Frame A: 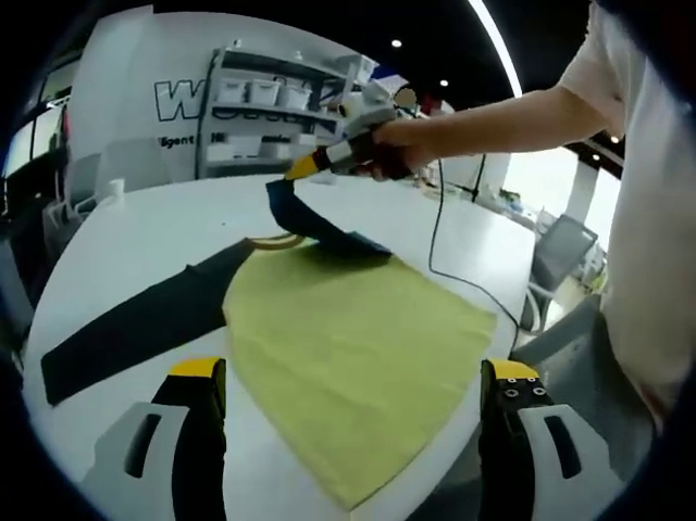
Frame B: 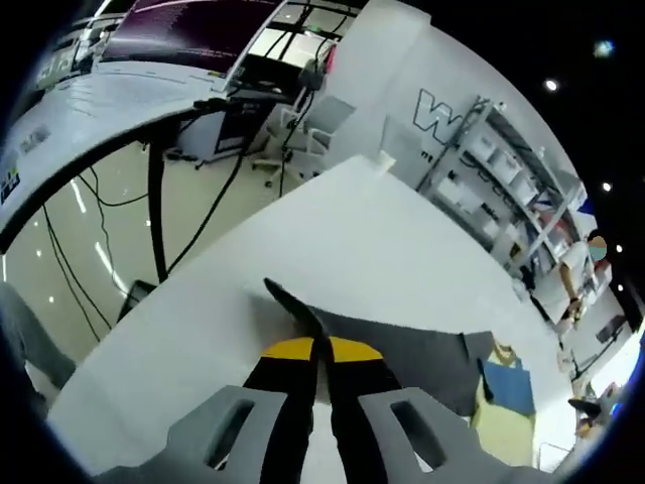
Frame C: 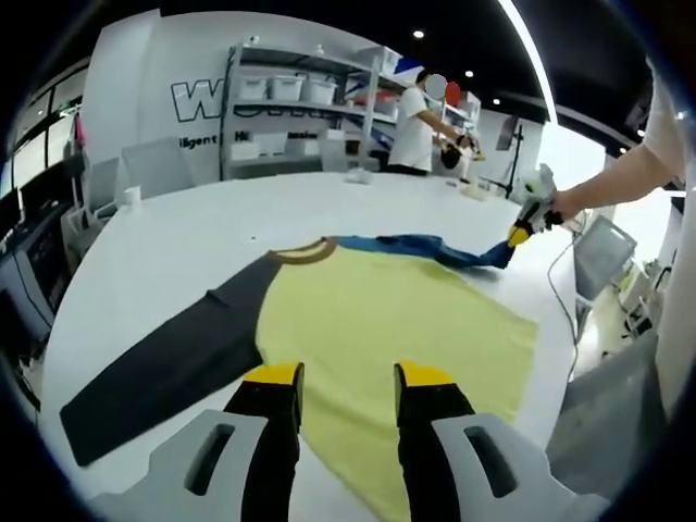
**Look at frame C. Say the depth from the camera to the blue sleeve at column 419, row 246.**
47.1 centimeters.

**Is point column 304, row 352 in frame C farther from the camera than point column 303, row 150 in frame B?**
No.

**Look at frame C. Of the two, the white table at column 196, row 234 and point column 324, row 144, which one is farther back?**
Point column 324, row 144.

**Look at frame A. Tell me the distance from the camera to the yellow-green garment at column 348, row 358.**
24.1 centimeters.

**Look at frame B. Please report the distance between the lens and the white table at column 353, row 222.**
41.3 centimeters.

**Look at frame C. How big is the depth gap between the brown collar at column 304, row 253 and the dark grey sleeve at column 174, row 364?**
22.8 centimeters.

